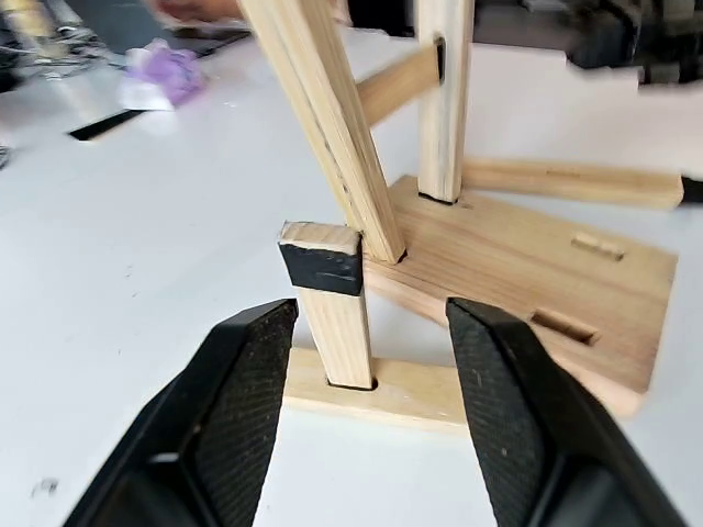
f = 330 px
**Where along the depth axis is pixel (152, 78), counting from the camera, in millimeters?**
555 mm

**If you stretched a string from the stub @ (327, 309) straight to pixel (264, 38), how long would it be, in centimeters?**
13.0 cm

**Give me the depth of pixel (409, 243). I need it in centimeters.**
26.9 cm

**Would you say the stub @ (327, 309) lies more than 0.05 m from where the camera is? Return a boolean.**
true

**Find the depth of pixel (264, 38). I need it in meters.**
0.155 m

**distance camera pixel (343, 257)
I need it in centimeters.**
11.7 cm

